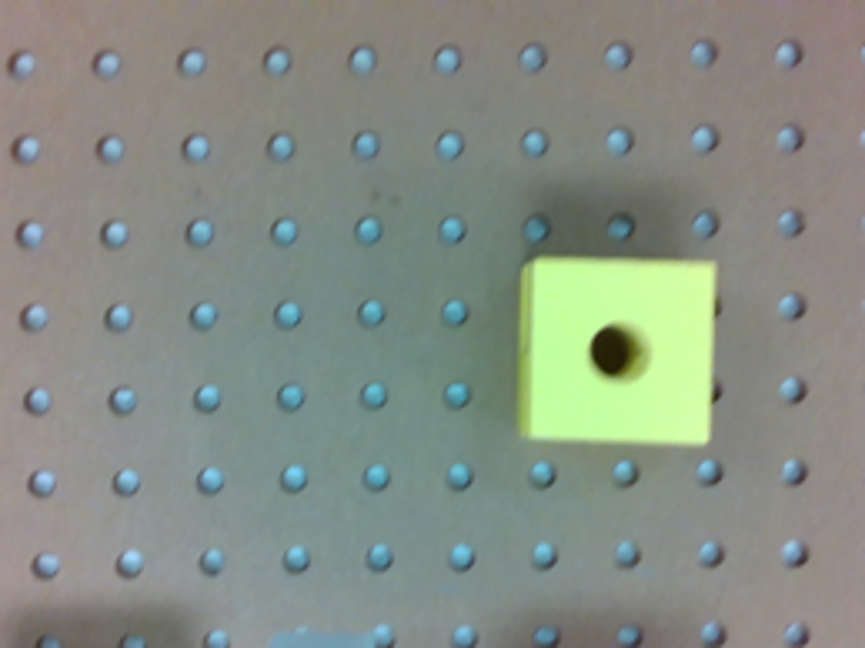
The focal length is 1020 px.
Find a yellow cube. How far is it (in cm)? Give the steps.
Pixel: (616, 329)
Opposite edges: (522, 347), (713, 353)
Size in pixels = √((713 − 522)² + (353 − 347)²) = 191 px
Actual size ≈ 5.1 cm
Depth = focal length × actual size ÷ size in pixels = 1020 × 5.1 ÷ 191 = 27.2 cm
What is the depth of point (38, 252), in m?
0.308
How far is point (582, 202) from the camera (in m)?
0.307
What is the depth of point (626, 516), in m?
0.312
